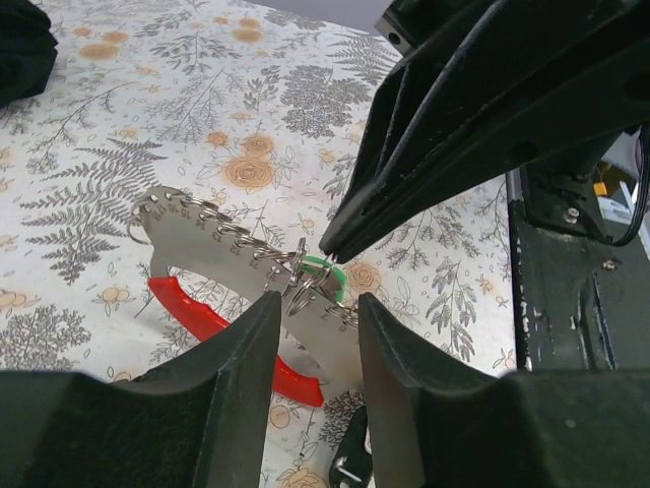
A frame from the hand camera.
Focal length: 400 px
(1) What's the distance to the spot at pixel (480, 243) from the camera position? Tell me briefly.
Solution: Around 0.330 m.
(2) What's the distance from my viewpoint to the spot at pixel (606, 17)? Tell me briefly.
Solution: The camera is 0.086 m from the spot at pixel (606, 17).
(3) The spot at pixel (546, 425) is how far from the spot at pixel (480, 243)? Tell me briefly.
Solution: I get 0.319 m.
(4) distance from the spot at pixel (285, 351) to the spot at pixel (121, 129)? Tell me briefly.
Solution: Best guess: 0.265 m.
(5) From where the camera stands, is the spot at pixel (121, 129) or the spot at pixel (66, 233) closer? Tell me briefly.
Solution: The spot at pixel (66, 233) is closer.
